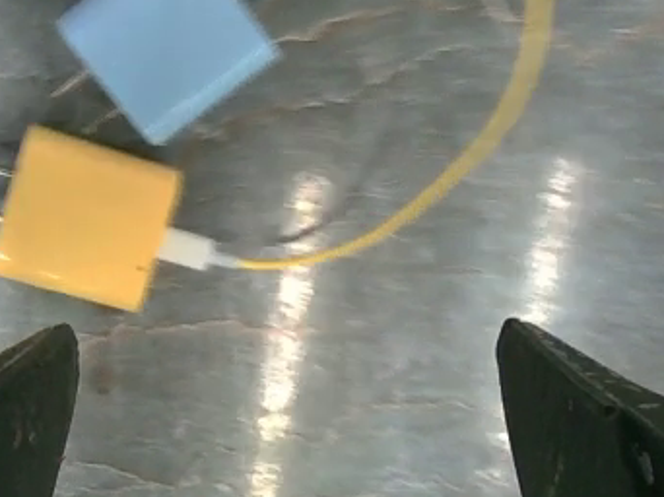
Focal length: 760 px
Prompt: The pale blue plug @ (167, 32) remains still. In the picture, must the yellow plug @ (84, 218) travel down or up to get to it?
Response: up

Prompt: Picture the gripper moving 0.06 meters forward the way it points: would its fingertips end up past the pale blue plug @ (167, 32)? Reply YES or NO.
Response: NO

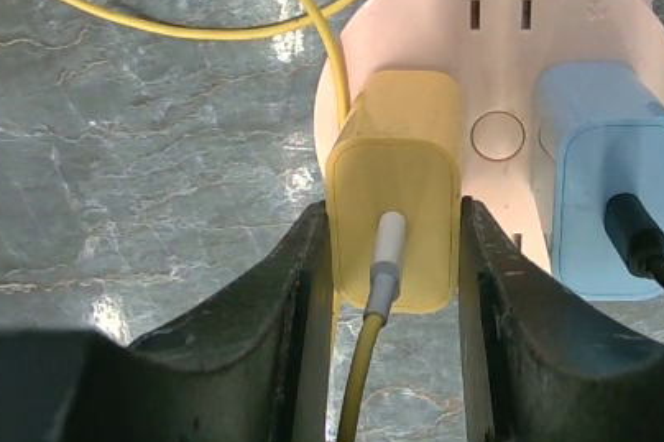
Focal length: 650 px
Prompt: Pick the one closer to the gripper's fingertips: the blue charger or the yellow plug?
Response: the yellow plug

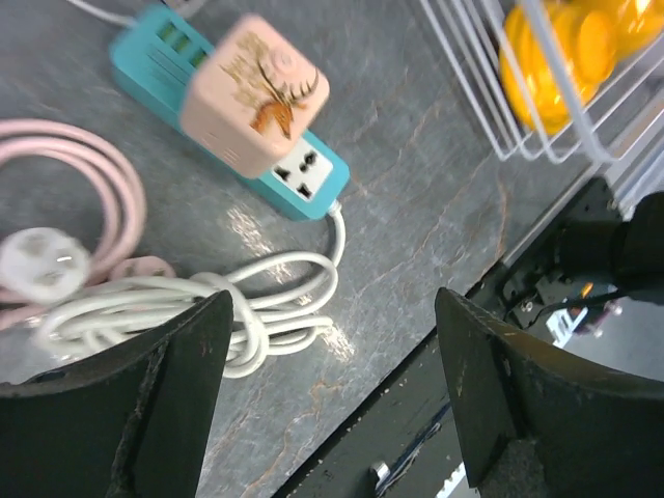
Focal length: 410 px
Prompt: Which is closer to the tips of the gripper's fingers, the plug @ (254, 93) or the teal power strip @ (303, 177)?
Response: the plug

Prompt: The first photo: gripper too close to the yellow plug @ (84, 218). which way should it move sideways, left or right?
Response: right

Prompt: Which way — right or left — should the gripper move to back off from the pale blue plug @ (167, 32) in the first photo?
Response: right

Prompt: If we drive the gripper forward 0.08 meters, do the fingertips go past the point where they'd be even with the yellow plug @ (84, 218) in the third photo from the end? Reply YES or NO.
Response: YES

